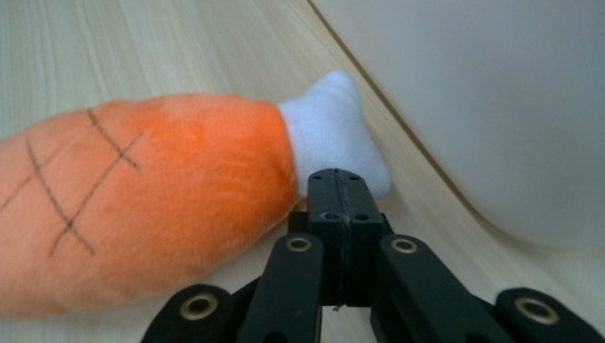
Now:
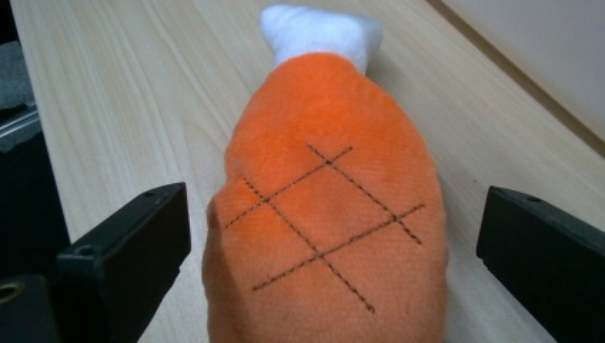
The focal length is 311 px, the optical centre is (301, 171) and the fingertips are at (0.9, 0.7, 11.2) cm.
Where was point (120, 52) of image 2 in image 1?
[38, 39]
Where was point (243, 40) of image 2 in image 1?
[155, 43]
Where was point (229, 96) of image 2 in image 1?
[126, 88]
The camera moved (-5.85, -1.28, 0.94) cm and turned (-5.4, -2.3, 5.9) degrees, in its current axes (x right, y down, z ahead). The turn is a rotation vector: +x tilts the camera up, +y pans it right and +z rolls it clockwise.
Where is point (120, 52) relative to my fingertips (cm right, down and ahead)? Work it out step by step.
Match in image 1: (38, 39)
Lens distortion: small
Without the rotation = (38, 39) rotated by (5.4, 2.3, -5.9) degrees = (35, 36)
Disparity in x = 35 - 120 = -85 px
Pixels from centre = 35 - 301 = -266 px
Depth = (focal length * move right - pixels from centre * move ahead) / disparity = (311 * (-5.85) - (-266) * 0.94) / (-85) = (-1819.35 - (-250.04)) / (-85) = -1569.31 / (-85) = 18.5 cm
Right of the camera = (x - centre x) * depth / focal length = (120 - 301) * 18.5 / 311 = -10.8 cm
Down from the camera = (y - centre y) * depth / focal length = (52 - 171) * 18.5 / 311 = -7.1 cm
Offset = (right, down, depth) - fingertips = (-10.8, -7.1, 18.5) - (0.9, 0.7, 11.2) = (-11.7, -7.8, 7.3) cm
Between the fingers? no
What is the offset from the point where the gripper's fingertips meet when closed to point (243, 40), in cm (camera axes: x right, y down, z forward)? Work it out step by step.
Match in image 1: (155, 43)
Lens distortion: small
Without the rotation = (155, 43) rotated by (5.4, 2.3, -5.9) degrees = (150, 26)
Disparity in x = 150 - 243 = -93 px
Pixels from centre = 150 - 301 = -151 px
Depth = (focal length * move right - pixels from centre * move ahead) / disparity = (311 * (-5.85) - (-151) * 0.94) / (-93) = (-1819.35 - (-141.94)) / (-93) = -1677.41 / (-93) = 18.0 cm
Right of the camera = (x - centre x) * depth / focal length = (243 - 301) * 18.0 / 311 = -3.4 cm
Down from the camera = (y - centre y) * depth / focal length = (40 - 171) * 18.0 / 311 = -7.6 cm
Offset = (right, down, depth) - fingertips = (-3.4, -7.6, 18.0) - (0.9, 0.7, 11.2) = (-4.3, -8.3, 6.8) cm
Between the fingers? no
